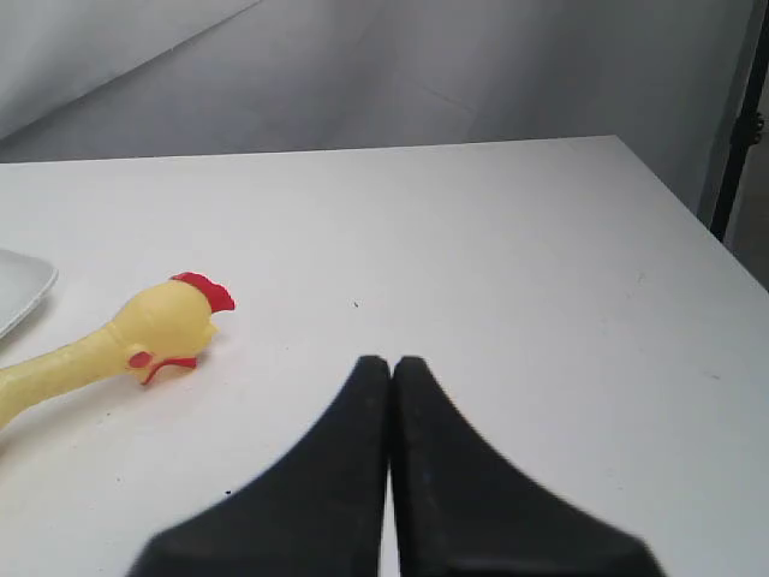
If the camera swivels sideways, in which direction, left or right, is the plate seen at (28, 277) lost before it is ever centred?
right
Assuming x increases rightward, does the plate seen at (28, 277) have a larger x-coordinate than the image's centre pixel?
no
